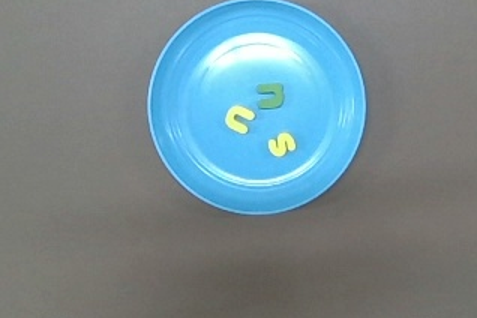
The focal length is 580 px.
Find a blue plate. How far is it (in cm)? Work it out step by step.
Position in the image: (257, 92)
Edge pixels: (149, 106), (365, 106)
Apparent span = 365 − 149 = 216 px
Actual span ≈ 19.6 cm
Depth = focal length × actual span ÷ apparent span = 580 × 19.6 ÷ 216 = 52.6 cm
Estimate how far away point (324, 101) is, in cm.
54.4
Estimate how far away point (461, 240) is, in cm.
56.2
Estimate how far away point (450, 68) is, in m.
0.550
